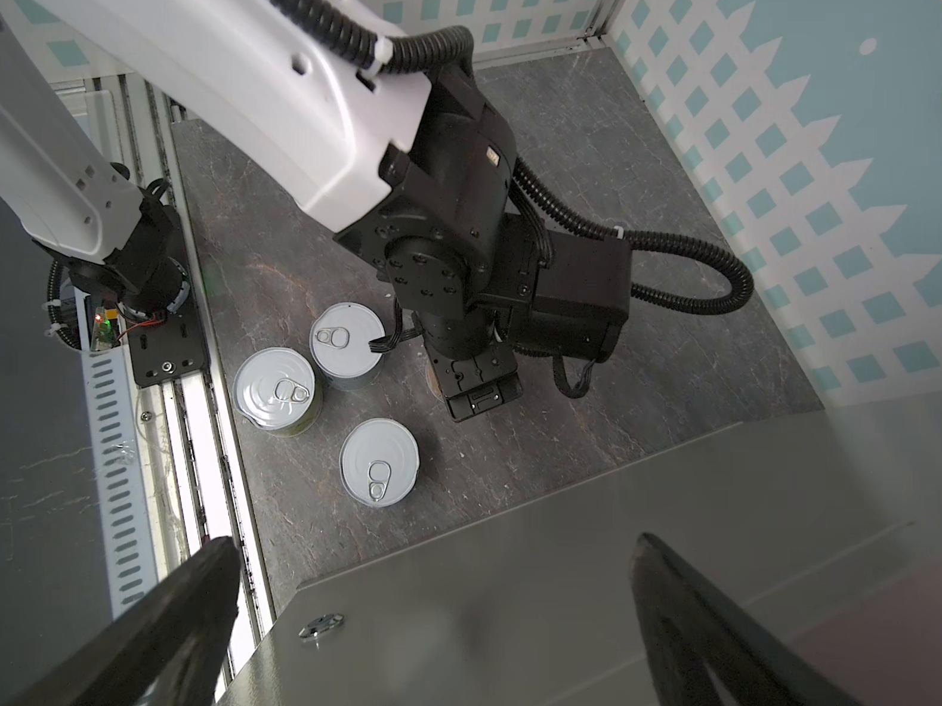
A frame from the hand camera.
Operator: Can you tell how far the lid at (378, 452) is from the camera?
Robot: The lid at (378, 452) lies at roughly 37.9 cm from the camera.
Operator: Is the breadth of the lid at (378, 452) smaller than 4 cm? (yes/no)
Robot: no
